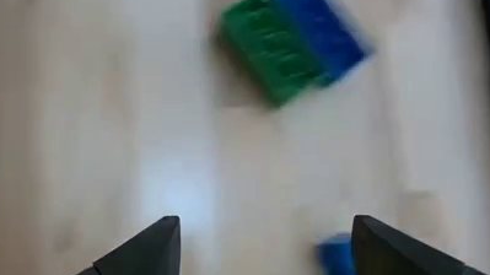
If the blue block at (334, 42) is going to bump into the green block at (258, 30) by moving sideways, it has to move which way in the picture, left or right?
Answer:
Left.
Mirror the photo across its vertical centre line. From the blue block at (334, 42), which way is the green block at (258, 30) now, left or right?
Answer:
Right.
